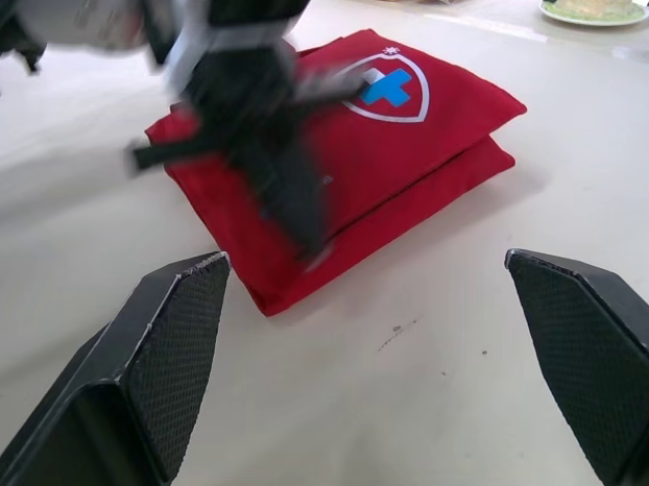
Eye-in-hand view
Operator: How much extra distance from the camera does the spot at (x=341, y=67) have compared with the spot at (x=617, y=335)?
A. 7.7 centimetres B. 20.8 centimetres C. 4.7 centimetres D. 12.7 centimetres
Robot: B
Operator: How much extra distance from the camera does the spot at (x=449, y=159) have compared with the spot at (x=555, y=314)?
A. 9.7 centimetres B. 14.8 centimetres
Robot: B
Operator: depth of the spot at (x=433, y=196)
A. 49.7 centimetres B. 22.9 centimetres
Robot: B
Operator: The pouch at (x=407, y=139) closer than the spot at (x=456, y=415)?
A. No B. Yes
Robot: A
